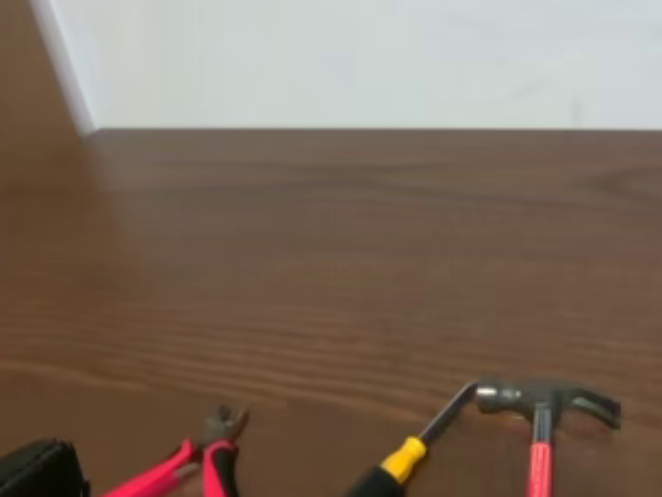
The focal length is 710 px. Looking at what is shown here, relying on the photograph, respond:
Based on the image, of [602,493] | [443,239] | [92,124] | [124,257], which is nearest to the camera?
[602,493]

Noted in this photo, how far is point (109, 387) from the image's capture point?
0.40 metres

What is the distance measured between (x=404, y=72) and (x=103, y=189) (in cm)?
28.0

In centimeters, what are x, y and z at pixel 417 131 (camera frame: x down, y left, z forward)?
(-10.7, -8.1, 63.9)

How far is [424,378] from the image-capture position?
362 mm

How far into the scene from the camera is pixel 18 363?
43.9cm

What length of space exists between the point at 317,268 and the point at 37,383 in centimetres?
17.4

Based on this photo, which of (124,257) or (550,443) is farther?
(124,257)

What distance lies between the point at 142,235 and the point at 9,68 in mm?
242

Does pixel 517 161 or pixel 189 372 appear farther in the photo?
pixel 517 161

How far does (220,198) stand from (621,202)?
312mm

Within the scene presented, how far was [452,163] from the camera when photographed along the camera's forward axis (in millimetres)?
570

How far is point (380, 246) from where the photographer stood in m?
0.48

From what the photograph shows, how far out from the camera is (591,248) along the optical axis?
1.416 feet

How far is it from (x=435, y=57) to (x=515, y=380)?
1.109 feet

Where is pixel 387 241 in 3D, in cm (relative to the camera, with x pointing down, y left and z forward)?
(-0.5, -4.0, 48.3)

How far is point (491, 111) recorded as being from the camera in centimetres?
60.2

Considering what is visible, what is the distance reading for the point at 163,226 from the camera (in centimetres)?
55.9

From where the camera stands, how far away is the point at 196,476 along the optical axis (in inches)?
13.23

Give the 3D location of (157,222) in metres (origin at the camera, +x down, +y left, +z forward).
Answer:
(-0.020, 0.131, 0.569)

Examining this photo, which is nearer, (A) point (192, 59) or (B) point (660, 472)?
(B) point (660, 472)

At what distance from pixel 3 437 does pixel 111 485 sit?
3.15 inches

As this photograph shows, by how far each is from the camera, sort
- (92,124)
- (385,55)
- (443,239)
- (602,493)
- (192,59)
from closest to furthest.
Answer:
1. (602,493)
2. (443,239)
3. (385,55)
4. (192,59)
5. (92,124)
